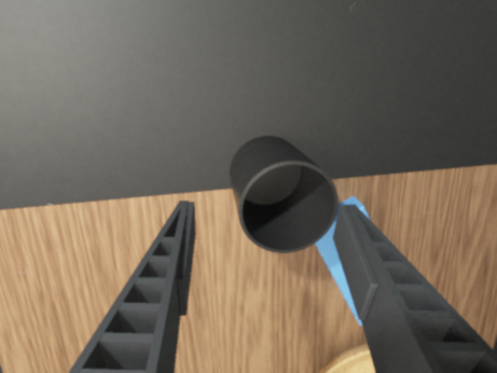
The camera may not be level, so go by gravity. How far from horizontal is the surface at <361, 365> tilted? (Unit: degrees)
About 0°.
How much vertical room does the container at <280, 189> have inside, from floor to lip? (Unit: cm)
About 5.1 centimetres.
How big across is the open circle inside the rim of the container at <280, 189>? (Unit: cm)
About 4.6 centimetres.
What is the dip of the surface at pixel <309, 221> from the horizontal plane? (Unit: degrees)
About 88°.
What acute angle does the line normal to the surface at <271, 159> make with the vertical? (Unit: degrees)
About 89°.
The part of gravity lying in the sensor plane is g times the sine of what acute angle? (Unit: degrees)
About 24°.
